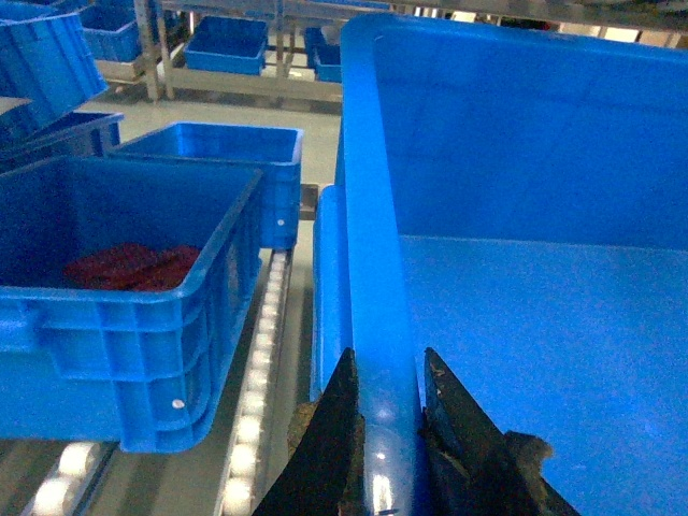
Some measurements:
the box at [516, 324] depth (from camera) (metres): 0.306
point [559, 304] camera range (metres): 0.320
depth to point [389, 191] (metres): 0.139
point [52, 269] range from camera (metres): 0.635
